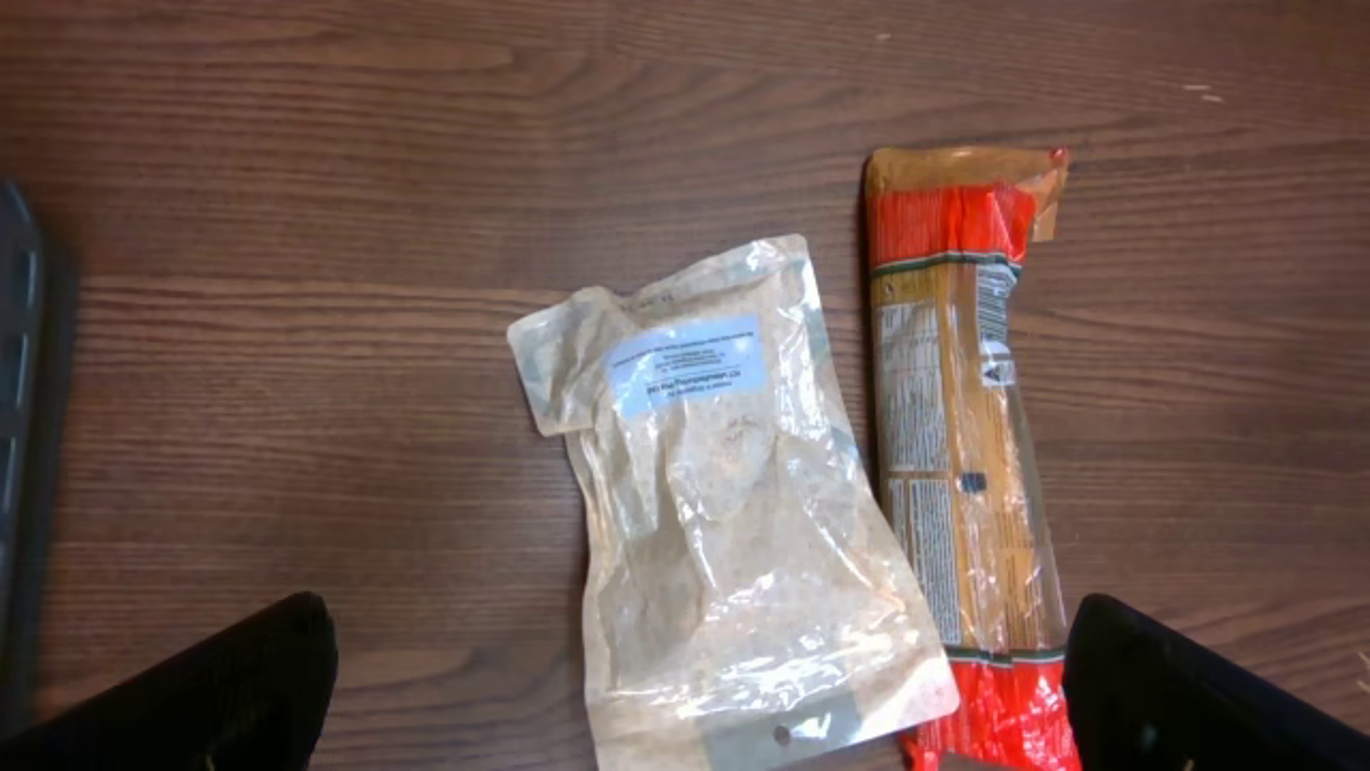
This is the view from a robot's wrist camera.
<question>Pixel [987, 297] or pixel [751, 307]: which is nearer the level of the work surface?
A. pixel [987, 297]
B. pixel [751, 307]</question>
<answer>B. pixel [751, 307]</answer>
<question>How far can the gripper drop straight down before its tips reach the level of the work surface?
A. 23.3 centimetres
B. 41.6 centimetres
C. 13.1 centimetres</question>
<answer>A. 23.3 centimetres</answer>
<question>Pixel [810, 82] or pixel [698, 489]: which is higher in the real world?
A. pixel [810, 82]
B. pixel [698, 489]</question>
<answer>B. pixel [698, 489]</answer>
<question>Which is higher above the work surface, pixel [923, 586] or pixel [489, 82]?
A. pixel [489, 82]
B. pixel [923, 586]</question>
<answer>B. pixel [923, 586]</answer>
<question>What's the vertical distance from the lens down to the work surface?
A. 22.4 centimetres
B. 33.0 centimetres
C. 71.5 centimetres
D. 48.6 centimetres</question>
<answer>B. 33.0 centimetres</answer>
